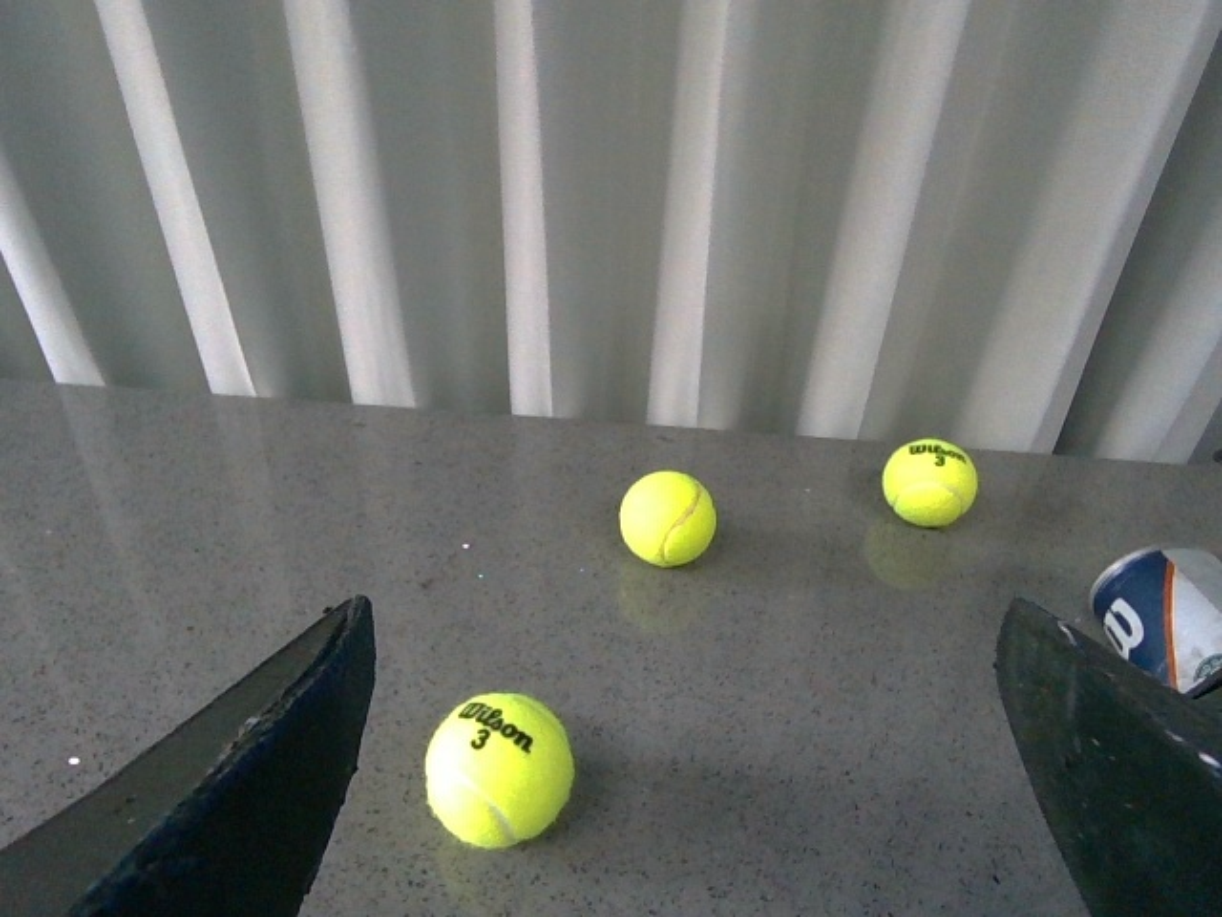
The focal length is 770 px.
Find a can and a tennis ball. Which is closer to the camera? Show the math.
Can: at (1156, 602), depth ≈ 42.8 cm
Tennis ball: at (499, 759), depth ≈ 33.0 cm
Compare the depths: 33.0 < 42.8
Closer to the camera: tennis ball
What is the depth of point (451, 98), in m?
0.591
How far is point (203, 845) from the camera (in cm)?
6.5
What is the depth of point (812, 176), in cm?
60.6
